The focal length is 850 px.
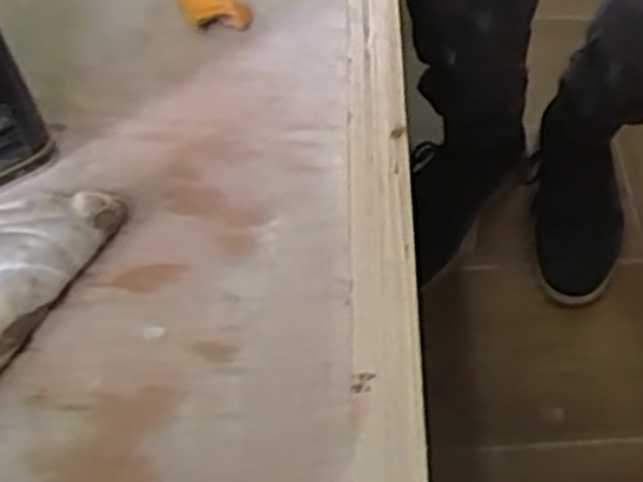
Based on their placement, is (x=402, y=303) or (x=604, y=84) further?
(x=604, y=84)

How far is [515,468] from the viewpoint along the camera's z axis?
0.809 metres

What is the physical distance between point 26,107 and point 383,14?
0.226 m

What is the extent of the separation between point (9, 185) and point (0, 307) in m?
0.097

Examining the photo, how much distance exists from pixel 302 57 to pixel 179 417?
0.899 feet

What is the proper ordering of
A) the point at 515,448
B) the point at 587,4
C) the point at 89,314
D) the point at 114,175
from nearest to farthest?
the point at 89,314 < the point at 114,175 < the point at 515,448 < the point at 587,4

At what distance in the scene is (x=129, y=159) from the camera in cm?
57.4

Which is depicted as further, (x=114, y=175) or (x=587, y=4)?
(x=587, y=4)

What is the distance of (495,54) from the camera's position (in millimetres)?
768

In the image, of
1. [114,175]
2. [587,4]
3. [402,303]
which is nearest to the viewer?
[402,303]

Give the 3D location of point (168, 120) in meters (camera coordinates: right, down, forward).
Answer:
(-0.099, -0.081, 0.593)

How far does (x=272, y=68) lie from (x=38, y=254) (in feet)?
0.671

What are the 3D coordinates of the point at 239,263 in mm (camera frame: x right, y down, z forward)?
(-47, 13, 521)

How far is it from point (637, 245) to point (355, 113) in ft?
1.720

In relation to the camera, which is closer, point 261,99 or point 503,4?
point 261,99

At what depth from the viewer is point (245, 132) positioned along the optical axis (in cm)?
57.9

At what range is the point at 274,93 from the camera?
1.974 feet

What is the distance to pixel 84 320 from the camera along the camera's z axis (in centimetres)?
50.7

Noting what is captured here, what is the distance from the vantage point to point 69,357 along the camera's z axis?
1.630 feet

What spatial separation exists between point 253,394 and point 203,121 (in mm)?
202

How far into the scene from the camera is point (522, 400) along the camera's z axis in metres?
0.847

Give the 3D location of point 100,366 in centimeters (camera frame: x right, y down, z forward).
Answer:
(-11.6, 6.7, 49.1)

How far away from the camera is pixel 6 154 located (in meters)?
0.547
